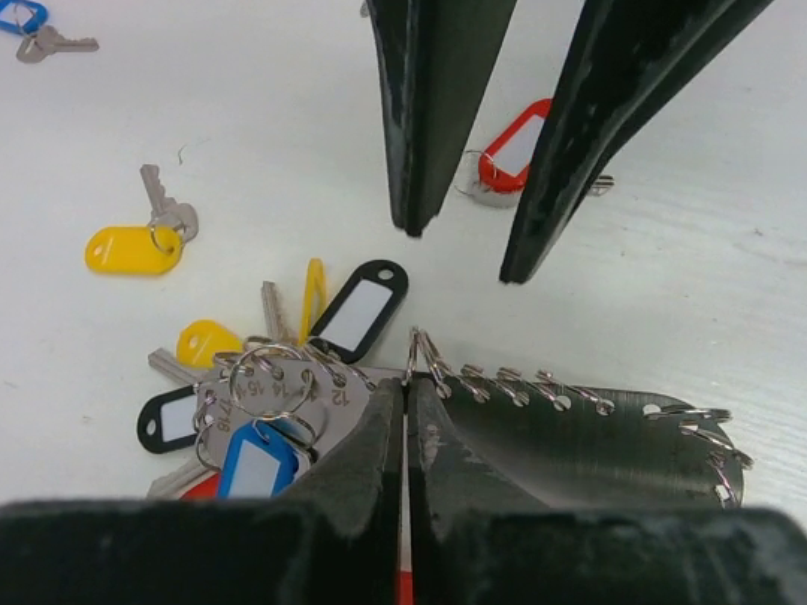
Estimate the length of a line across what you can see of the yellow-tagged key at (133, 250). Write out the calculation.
True size ≈ 2.1 cm
Edges: (133, 227), (133, 274)
Apparent size = 274 - 227 = 47 px
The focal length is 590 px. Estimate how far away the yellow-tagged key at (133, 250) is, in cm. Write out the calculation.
Distance = focal length * true size / apparent size = 590 * 2.1 / 47 = 26.4 cm
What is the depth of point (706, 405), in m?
0.181
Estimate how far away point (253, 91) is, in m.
0.274
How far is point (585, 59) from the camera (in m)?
0.071
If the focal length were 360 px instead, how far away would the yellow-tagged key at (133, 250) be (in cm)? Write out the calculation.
Distance = focal length * true size / apparent size = 360 * 2.1 / 47 = 16.1 cm
